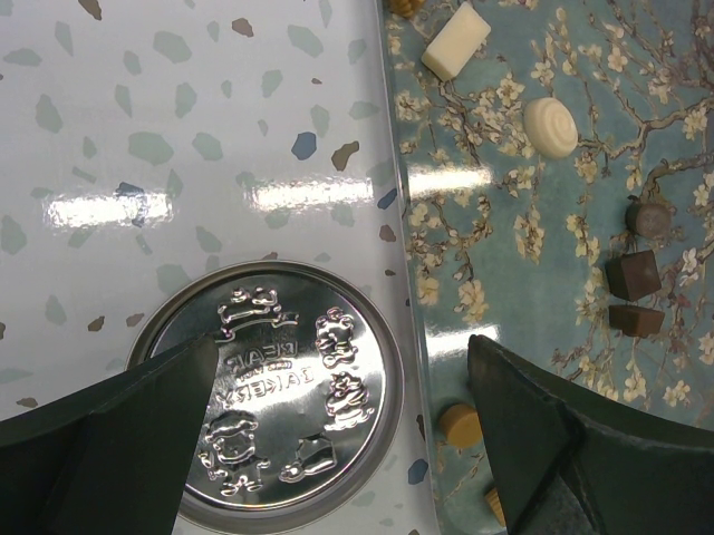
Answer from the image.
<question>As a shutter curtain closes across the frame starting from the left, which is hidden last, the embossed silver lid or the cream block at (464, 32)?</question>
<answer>The cream block</answer>
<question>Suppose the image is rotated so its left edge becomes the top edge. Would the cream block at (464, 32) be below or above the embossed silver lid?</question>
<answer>Below</answer>
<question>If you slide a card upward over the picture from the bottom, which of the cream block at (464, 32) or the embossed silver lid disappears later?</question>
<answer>The cream block</answer>
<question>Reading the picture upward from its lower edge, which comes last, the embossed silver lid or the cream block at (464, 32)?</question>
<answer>The cream block</answer>
